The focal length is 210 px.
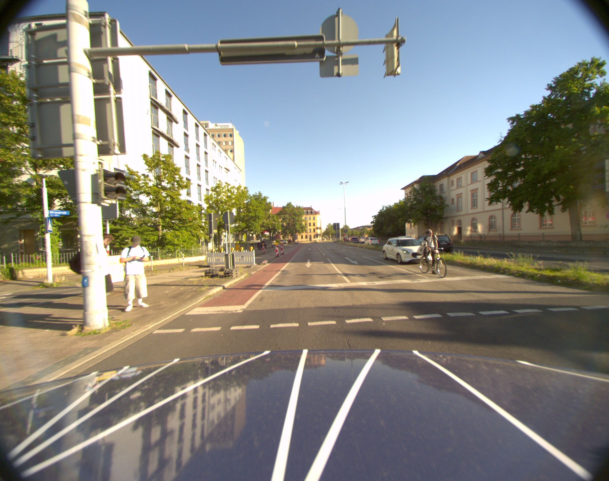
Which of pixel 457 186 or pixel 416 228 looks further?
pixel 416 228

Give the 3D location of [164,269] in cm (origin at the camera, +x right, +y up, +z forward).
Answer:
(-959, -183, 1453)

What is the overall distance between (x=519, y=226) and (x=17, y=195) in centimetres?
4448

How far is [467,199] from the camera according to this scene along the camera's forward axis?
36228 mm

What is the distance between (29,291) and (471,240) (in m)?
41.0

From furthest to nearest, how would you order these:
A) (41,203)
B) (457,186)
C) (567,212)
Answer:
1. (457,186)
2. (567,212)
3. (41,203)

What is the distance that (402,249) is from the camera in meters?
12.1

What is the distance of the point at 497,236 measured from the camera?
30.5 meters

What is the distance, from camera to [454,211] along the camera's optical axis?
40.0 m

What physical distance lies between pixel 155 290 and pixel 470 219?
4358 centimetres

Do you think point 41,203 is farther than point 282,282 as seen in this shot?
Yes

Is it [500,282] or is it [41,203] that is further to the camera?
[41,203]

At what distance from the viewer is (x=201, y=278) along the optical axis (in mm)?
10071

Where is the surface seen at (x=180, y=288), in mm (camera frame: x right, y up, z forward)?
(-4773, -1733, 8128)

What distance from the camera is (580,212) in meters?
21.2

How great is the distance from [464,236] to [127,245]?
45252 millimetres

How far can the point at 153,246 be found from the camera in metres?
16.3

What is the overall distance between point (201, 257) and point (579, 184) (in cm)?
3124

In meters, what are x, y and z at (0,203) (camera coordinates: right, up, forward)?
(-14.75, 1.88, 10.35)

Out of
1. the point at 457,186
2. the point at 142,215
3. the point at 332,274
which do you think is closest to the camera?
the point at 332,274

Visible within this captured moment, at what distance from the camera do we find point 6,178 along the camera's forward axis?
1039 cm

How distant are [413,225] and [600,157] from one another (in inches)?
1114

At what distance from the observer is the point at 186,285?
867cm
